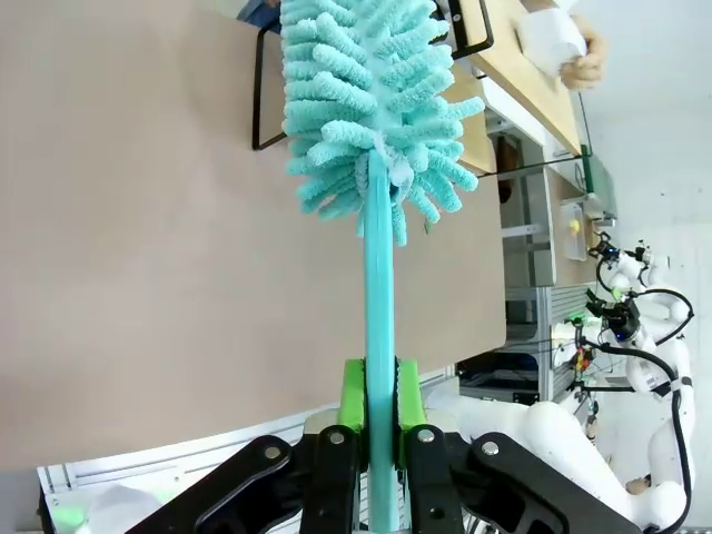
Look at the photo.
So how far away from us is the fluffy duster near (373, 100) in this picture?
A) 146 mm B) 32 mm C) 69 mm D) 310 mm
A
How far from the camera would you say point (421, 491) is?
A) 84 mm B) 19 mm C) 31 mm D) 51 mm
A
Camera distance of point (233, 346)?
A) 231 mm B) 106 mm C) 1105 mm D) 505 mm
D
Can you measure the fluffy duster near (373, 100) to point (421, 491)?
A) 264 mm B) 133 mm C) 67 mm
B
